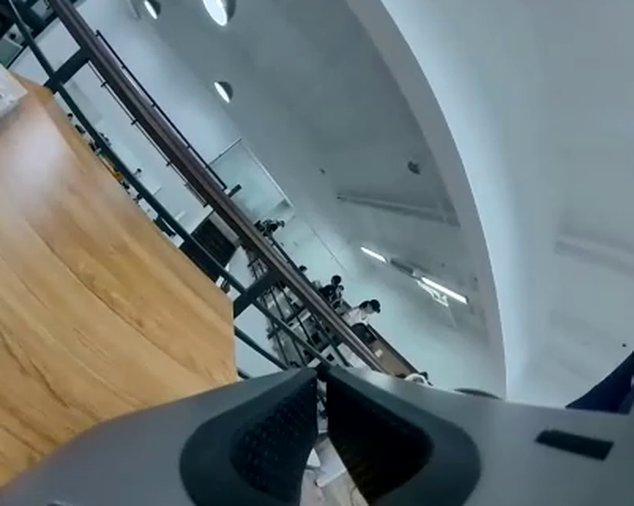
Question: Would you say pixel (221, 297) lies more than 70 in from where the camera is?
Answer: no

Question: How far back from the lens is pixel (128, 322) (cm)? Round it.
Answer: The depth is 33 cm.

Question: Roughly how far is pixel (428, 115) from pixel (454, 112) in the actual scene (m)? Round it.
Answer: Around 0.16 m.

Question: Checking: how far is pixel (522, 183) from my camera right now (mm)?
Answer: The depth is 1582 mm.

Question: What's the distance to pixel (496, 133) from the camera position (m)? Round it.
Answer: About 1.31 m from the camera.

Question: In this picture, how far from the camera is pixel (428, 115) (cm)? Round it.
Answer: Its depth is about 118 cm.

